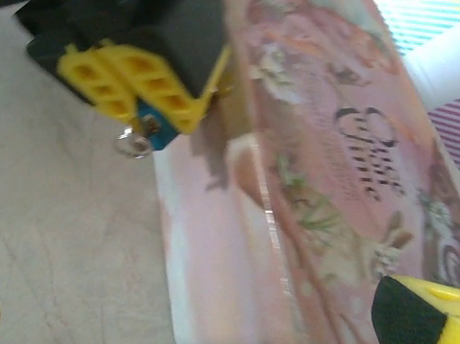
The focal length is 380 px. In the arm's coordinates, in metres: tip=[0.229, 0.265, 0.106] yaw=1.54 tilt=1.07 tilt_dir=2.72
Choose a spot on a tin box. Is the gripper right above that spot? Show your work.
Tin box: at (328, 166)
Where the gripper would land: (58, 325)
Offset right in the image ≈ 0.088 m
Offset up in the image ≈ 0.065 m
Image right, in the arm's axes = (cos(yaw), sin(yaw)) = (cos(1.54), sin(1.54)) = (0.031, 1.000)
Image up, in the arm's axes = (-sin(yaw), cos(yaw)) = (-1.000, 0.031)
Move = offset right × image right + offset up × image up = 0.088 × (0.031, 1.000) + 0.065 × (-1.000, 0.031) = (-0.062, 0.090) m
Target = tip + move = (0.229, 0.265) + (-0.062, 0.090) = (0.167, 0.355) m
Length of the move = √((-0.062)² + 0.090²) = 0.109 m
Lined up (within 0.02 m)? 0.109 ≥ 0.02, so no
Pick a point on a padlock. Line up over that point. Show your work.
Padlock: at (157, 130)
Where the gripper would land: (58, 325)
Offset right in the image ≈ 0.011 m
Offset up in the image ≈ 0.070 m
Image right, in the arm's axes = (cos(yaw), sin(yaw)) = (cos(1.54), sin(1.54)) = (0.031, 1.000)
Image up, in the arm's axes = (-sin(yaw), cos(yaw)) = (-1.000, 0.031)
Move = offset right × image right + offset up × image up = 0.011 × (0.031, 1.000) + 0.070 × (-1.000, 0.031) = (-0.070, 0.013) m
Target = tip + move = (0.229, 0.265) + (-0.070, 0.013) = (0.159, 0.278) m
Length of the move = √((-0.070)² + 0.013²) = 0.071 m
Lined up already (within 0.02 m)? 0.071 ≥ 0.02, so no
